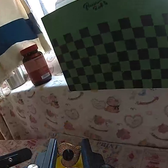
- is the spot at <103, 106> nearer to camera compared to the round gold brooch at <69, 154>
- nope
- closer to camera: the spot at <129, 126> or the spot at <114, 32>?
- the spot at <114, 32>
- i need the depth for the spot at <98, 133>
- 10.9 inches
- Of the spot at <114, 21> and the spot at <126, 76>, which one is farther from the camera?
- the spot at <126, 76>
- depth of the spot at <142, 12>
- 4.8 inches
